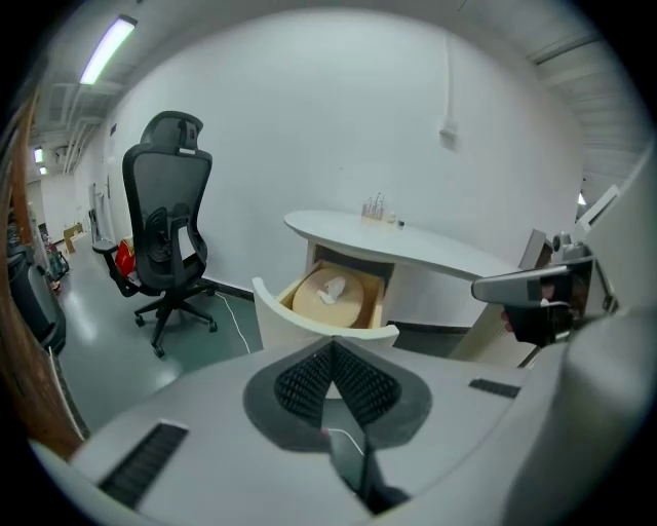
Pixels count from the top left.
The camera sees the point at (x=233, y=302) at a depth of 103.2 cm.
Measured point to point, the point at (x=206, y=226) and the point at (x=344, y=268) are 104.3 cm apart.
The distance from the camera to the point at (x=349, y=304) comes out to 36.0 cm.
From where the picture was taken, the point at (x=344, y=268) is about 46.7 cm away.
